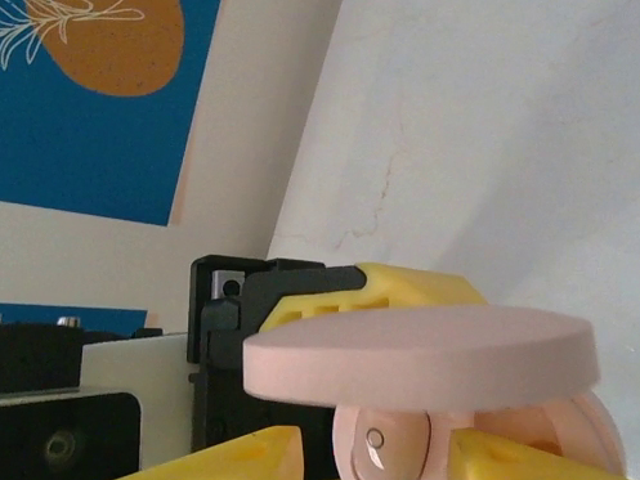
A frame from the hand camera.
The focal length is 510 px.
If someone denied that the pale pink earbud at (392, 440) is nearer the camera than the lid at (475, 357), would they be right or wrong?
Right

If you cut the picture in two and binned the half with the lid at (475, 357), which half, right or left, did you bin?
Right

